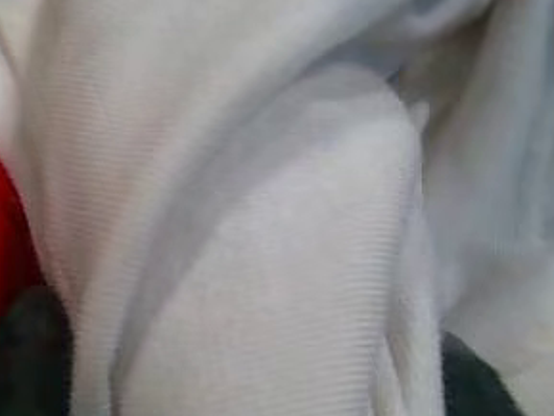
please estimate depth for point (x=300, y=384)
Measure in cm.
6.1cm
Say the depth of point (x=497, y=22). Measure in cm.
10.0cm
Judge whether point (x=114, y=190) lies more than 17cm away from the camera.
no
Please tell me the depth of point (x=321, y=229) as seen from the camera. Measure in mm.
70mm
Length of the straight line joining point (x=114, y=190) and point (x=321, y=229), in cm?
1.9cm
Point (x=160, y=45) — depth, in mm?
79mm
